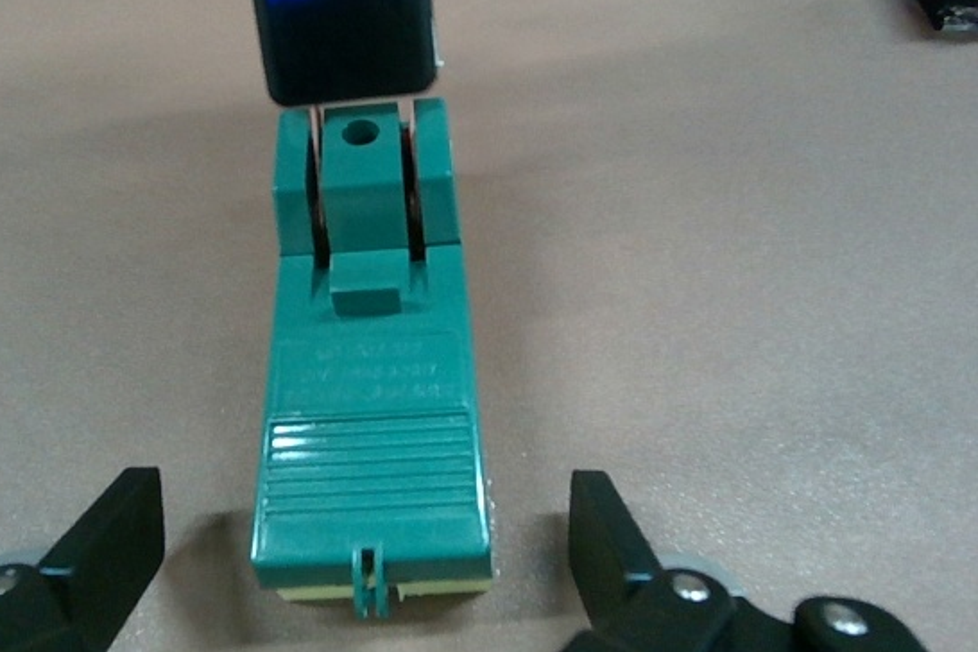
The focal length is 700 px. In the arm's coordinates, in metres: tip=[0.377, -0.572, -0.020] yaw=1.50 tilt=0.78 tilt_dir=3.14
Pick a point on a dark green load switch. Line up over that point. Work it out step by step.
Dark green load switch: at (369, 418)
Where the gripper would land: (366, 510)
Gap right in the image ≈ 0.006 m
Gap up in the image ≈ 0.002 m
Image right, in the arm's axes = (cos(yaw), sin(yaw)) = (cos(1.50), sin(1.50)) = (0.071, 0.997)
Image up, in the arm's axes = (-sin(yaw), cos(yaw)) = (-0.997, 0.071)
Move = gap right * image right + gap up * image up = 0.006 * (0.071, 0.997) + 0.002 * (-0.997, 0.071) = (-0.002, 0.006) m
New position = tip + move = (0.377, -0.572) + (-0.002, 0.006) = (0.375, -0.566) m
Length of the move = sqrt((-0.002)^2 + 0.006^2) = 0.006 m
Lined up to begin with (within 0.02 m)? 0.006 < 0.02, so yes
